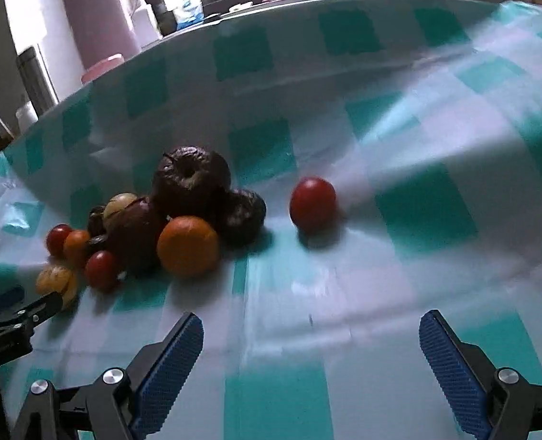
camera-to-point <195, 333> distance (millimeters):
105
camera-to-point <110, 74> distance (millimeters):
290
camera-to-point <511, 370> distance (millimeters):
55
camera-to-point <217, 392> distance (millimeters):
141
